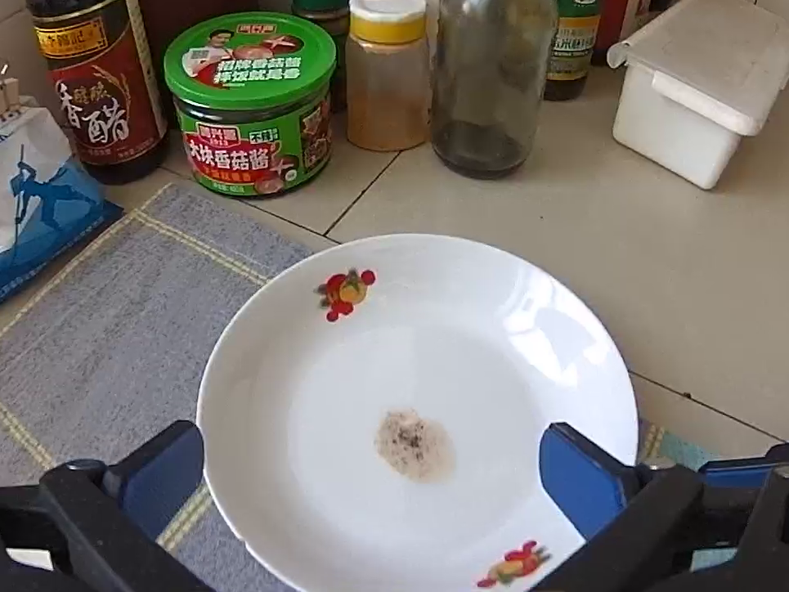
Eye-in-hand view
[request] Supposing the image were spun a quarter turn four times, would the green-lidded sauce jar lie to the left or right of the yellow-capped spice shaker?
[reply] left
[request] After a horizontal mirror of the image, is the yellow-capped spice shaker found to the right or left of the green-lidded sauce jar?
[reply] left
[request] Someone directly in front of the camera, looking back at it, wants to face the dark vinegar bottle seen at (86, 15). Should they turn right or left?
[reply] right
